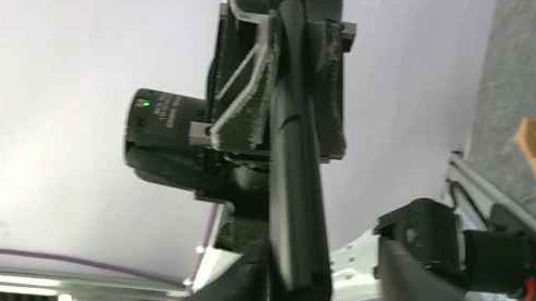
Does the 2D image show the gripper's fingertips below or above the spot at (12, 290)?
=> Above.
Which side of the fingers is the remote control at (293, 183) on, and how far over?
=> Left: 0.4 inches.
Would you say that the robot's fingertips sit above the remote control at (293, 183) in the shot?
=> No.
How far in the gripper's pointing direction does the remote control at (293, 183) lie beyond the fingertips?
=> 0.4 inches.
